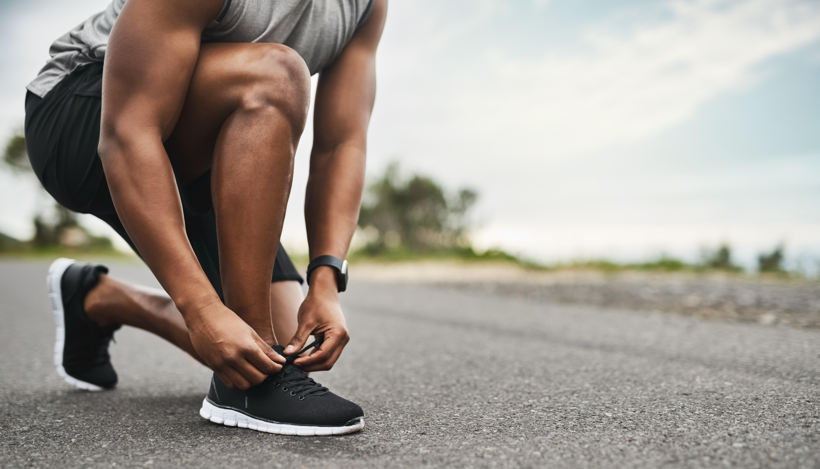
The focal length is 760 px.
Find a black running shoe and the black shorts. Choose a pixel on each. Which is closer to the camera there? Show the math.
Black running shoe: at (283, 405), depth: about 118.3 cm
Black shorts: at (84, 174), depth: about 134.4 cm
Comparison: 118.3 < 134.4
Answer: black running shoe
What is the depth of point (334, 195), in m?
1.440
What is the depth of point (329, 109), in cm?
153.3
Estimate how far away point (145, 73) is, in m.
1.174
